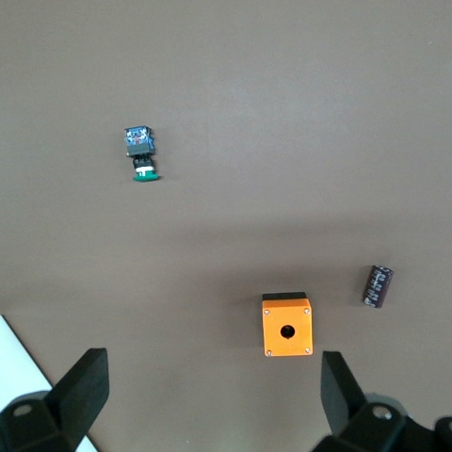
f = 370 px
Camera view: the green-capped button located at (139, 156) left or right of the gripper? left
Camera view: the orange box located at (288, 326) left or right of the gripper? right
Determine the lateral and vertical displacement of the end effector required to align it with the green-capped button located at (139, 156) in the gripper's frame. 0.141 meters left, then 0.121 meters up
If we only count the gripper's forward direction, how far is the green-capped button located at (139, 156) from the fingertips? 0.405 meters
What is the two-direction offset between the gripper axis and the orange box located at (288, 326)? 0.086 meters right, then 0.140 meters down
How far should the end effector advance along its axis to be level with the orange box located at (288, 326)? 0.388 meters
